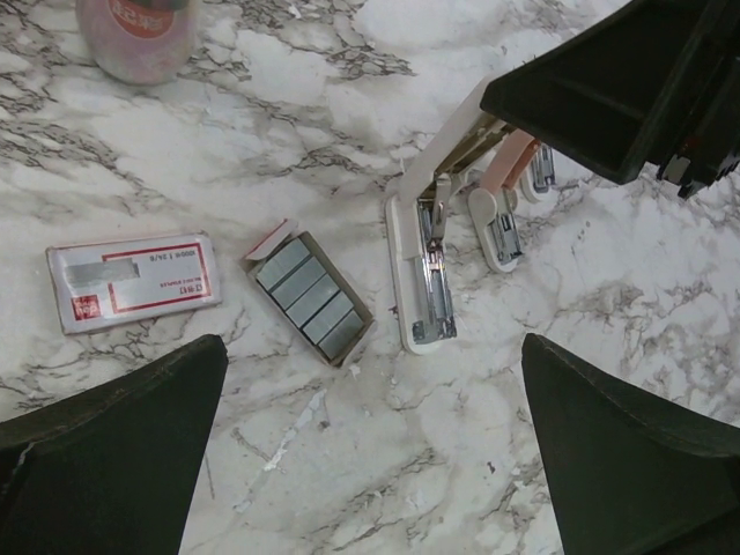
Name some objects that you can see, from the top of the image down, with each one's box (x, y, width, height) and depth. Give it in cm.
pink plastic jar: [76, 0, 124, 84]; 21.2 cm
white stapler: [386, 77, 130, 278]; 30.3 cm
open box of staples: [244, 220, 131, 148]; 28.1 cm
white and red box: [46, 232, 175, 102]; 22.3 cm

